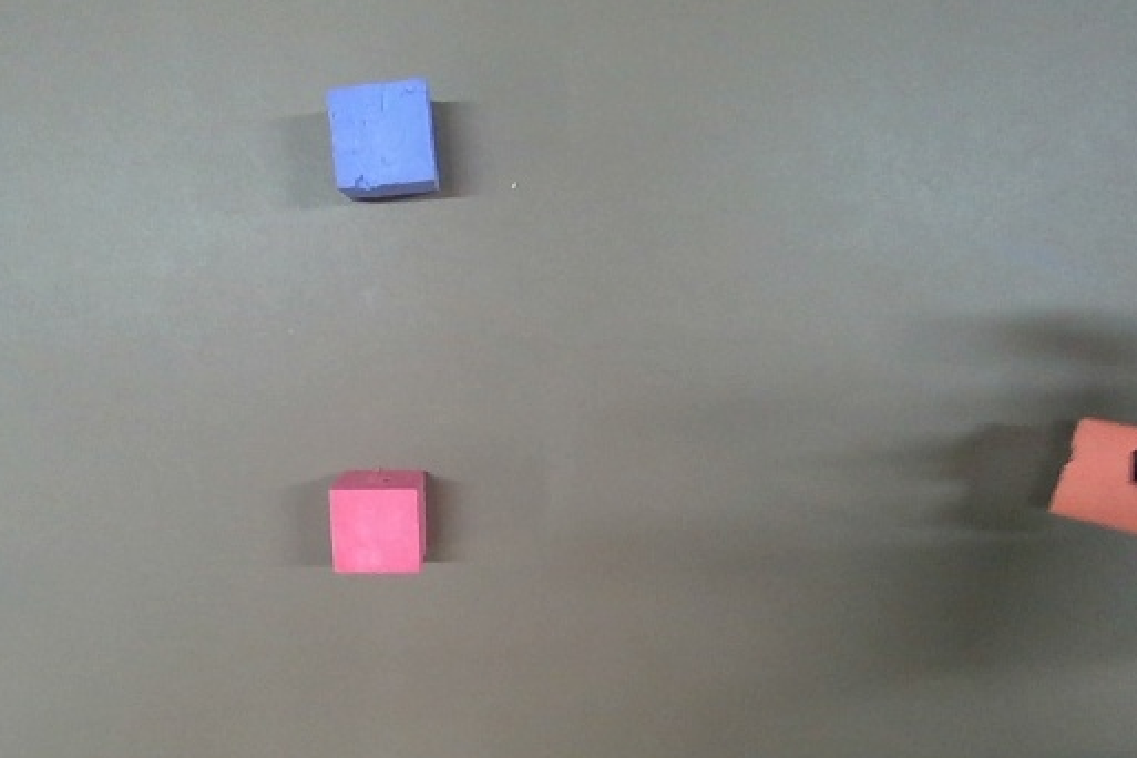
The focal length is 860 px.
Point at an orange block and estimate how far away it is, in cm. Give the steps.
Pixel: (1102, 473)
Endpoints: (1099, 525), (1120, 423)
Size in the image = √((1120 − 1099)² + (525 − 423)²) = 104 px
True size ≈ 6.7 cm
Distance = focal length × true size / size in the image = 860 × 6.7 / 104 = 55.4 cm
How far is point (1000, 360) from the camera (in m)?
0.590
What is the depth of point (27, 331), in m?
0.610
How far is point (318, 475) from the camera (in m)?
0.627
